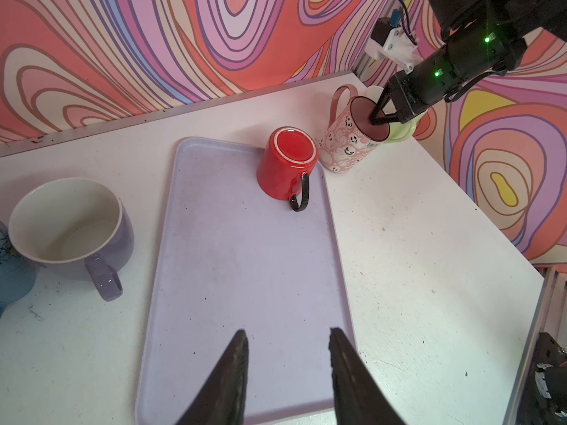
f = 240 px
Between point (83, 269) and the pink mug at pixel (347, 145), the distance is 39.6 centimetres.
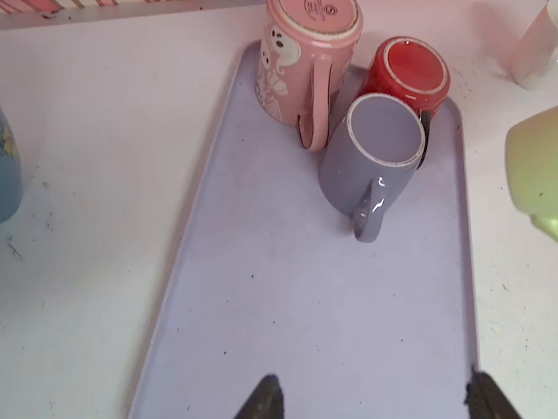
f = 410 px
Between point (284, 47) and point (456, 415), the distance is 32.9 centimetres.
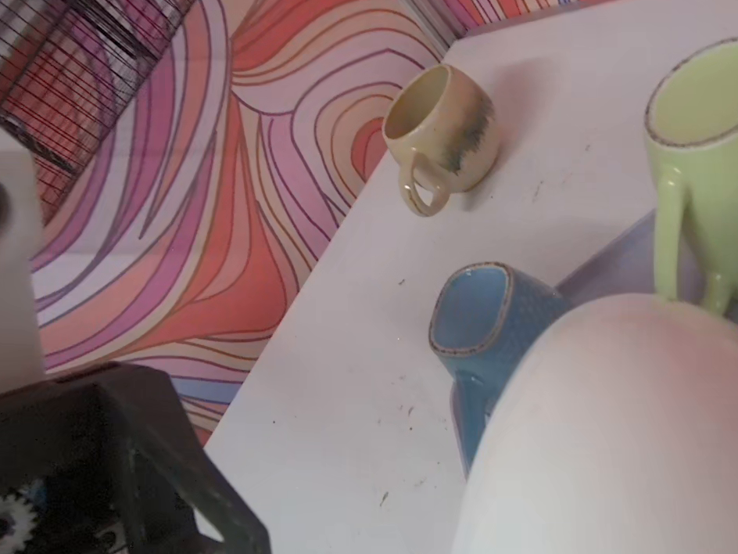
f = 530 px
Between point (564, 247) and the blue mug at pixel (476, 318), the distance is 16.0 centimetres.
